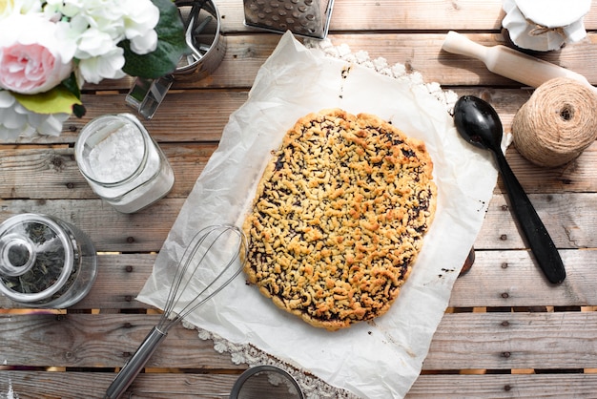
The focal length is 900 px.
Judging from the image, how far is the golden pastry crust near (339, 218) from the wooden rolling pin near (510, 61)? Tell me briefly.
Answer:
Just about 309 mm.
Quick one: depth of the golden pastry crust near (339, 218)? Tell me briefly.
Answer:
Maybe 1180 mm.
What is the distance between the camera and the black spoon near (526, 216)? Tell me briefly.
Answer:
Somewhere near 1196 mm.
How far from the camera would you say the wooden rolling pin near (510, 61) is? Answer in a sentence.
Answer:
That's 1197 mm.
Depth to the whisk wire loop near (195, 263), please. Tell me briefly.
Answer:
1194 mm.
